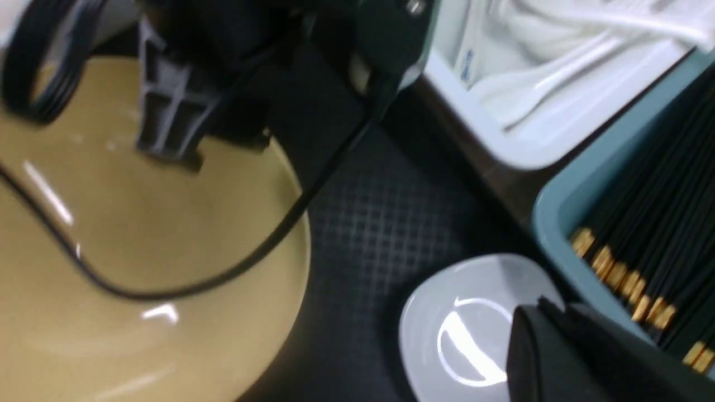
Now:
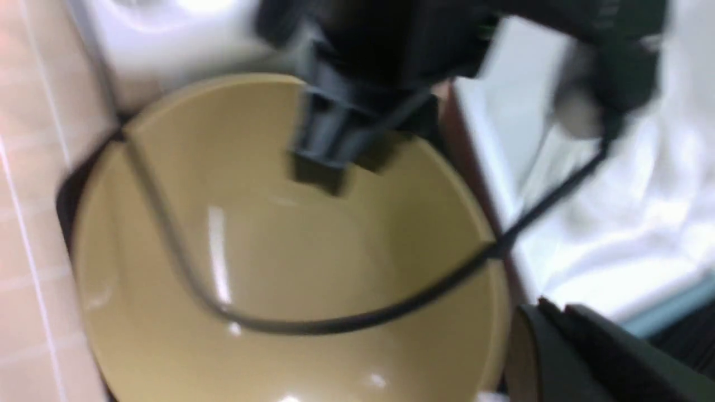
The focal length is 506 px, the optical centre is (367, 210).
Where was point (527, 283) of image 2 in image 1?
[475, 119]
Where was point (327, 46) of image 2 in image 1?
moved
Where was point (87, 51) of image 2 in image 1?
out of view
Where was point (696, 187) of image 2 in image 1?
out of view
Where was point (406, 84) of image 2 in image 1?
moved
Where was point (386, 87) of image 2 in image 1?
moved
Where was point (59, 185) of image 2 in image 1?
out of view
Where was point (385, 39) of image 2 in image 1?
moved
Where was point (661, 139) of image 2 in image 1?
out of view
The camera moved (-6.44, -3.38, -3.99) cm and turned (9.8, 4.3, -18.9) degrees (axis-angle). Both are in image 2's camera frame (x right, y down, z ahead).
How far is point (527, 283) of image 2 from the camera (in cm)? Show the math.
Same point in image 1: (475, 119)
Lens distortion: small
Without the rotation = (475, 119) rotated by (-9.8, -4.3, 18.9) degrees = (445, 238)
Disparity in x = 445 - 527 = -82 px
Pixels from centre = 445 - 367 = 78 px
Depth = (focal length * move right - pixels from centre * move ahead) / disparity = (506 * (-6.44) - 78 * (-3.99)) / (-82) = (-3258.64 - (-311.22)) / (-82) = -2947.42 / (-82) = 35.9 cm
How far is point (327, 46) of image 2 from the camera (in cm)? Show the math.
Same point in image 1: it moved, so can't triangulate
Depth by eye: about 18.1 cm
